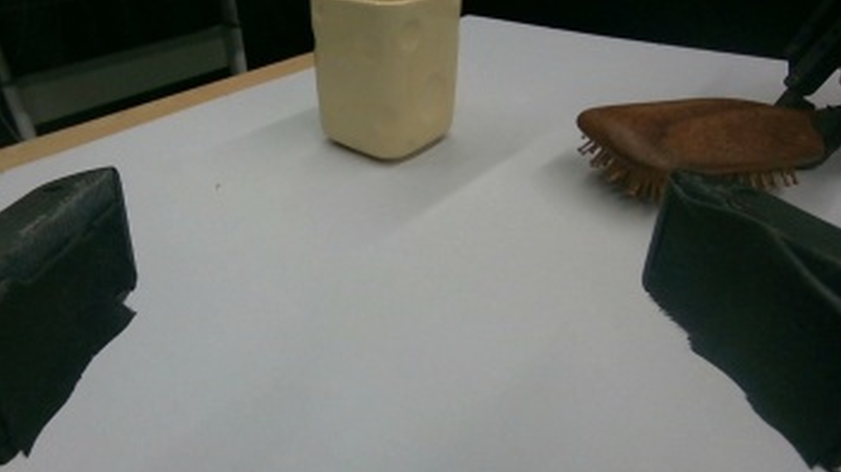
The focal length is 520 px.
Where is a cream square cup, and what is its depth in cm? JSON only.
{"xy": [384, 20], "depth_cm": 31.0}
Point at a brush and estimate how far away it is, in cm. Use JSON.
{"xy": [741, 140], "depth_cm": 30.4}
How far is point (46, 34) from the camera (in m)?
1.806
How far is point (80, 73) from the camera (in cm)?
159.6
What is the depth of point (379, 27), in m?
0.313
